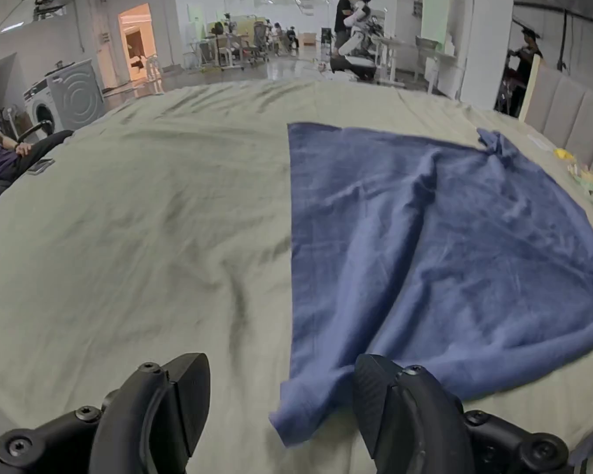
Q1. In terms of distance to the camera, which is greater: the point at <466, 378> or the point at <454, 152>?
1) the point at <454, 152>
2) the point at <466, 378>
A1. 1) the point at <454, 152>

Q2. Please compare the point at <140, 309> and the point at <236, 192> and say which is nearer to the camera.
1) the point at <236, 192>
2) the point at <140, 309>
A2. 2) the point at <140, 309>

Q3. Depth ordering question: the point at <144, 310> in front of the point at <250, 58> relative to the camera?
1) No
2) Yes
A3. 2) Yes

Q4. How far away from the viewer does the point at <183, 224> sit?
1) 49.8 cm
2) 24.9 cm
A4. 2) 24.9 cm

